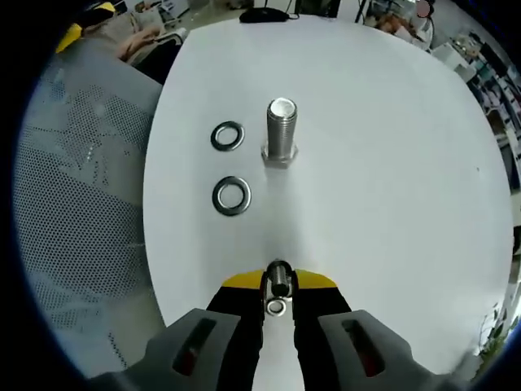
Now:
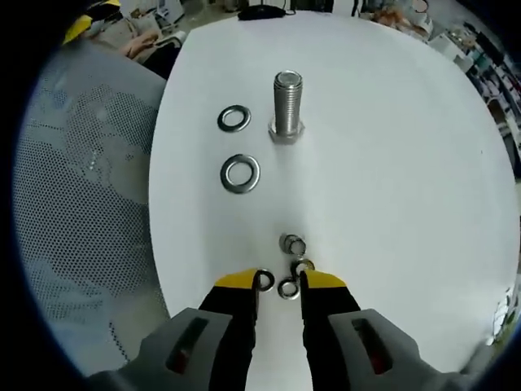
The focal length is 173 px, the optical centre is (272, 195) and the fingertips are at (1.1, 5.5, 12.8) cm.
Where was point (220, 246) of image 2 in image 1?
[212, 262]
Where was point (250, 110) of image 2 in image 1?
[244, 127]
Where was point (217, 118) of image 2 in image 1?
[210, 135]
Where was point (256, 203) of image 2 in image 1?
[246, 225]
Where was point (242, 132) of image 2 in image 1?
[235, 151]
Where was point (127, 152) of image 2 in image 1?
[124, 149]
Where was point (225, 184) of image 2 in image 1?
[217, 206]
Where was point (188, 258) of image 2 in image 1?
[182, 269]
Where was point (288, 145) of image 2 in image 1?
[281, 169]
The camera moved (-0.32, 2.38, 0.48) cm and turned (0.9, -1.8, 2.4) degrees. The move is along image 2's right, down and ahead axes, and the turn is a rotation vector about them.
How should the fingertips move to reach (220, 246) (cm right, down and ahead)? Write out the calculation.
Match in image 1: (212, 262)
Lens distortion: too large to triangulate
Depth ≈ 14.0 cm
Right of the camera ≈ -4.6 cm
Down from the camera ≈ 4.4 cm
Offset = (right, down, depth) - fingertips = (-4.6, 4.4, 14.0) - (1.1, 5.5, 12.8) = (-5.7, -1.1, 1.2) cm
Between the fingers? no
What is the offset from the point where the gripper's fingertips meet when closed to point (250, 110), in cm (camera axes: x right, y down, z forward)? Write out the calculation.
Match in image 1: (244, 127)
Lens distortion: too large to triangulate
Depth ≈ 17.0 cm
Right of the camera ≈ -2.4 cm
Down from the camera ≈ -9.3 cm
Offset = (right, down, depth) - fingertips = (-2.4, -9.3, 17.0) - (1.1, 5.5, 12.8) = (-3.5, -14.8, 4.2) cm
Between the fingers? no
